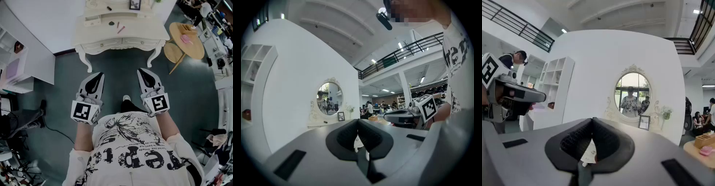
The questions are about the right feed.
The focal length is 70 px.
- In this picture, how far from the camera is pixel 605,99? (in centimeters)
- Around 113.5 cm.
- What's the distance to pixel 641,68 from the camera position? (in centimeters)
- Around 91.2 cm.
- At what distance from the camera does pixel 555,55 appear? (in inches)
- Around 91.1 in.
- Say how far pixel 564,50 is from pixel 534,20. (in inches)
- Around 117.8 in.
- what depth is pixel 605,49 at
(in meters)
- Around 1.263 m.
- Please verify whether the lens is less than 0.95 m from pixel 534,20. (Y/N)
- N.
